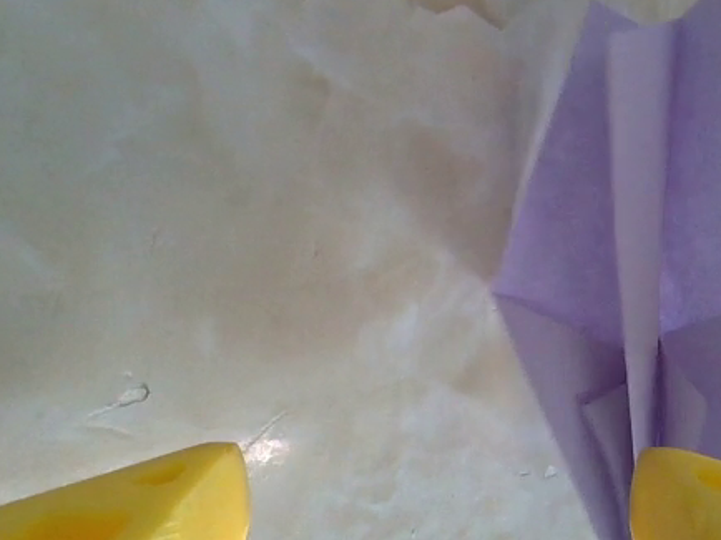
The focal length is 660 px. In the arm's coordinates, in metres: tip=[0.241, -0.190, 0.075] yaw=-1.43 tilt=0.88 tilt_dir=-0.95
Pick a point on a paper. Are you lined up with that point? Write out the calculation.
Paper: at (668, 210)
Spot straight below the gripper: (221, 384)
Error right in the picture ≈ 0.116 m
Error up in the picture ≈ 0.034 m
Picture right, in the arm's axes = (cos(yaw), sin(yaw)) = (cos(-1.43), sin(-1.43)) = (0.140, -0.990)
Picture up, in the arm's axes = (-sin(yaw), cos(yaw)) = (0.990, 0.140)
Move = error right · picture right + error up · picture up = 0.116 · (0.140, -0.990) + 0.034 · (0.990, 0.140) = (0.050, -0.110) m
Target = tip + move = (0.241, -0.190) + (0.050, -0.110) = (0.291, -0.300) m
Length of the move = √(0.050² + (-0.110)²) = 0.121 m
Lined up (within 0.02 m)? 0.121 ≥ 0.02, so no
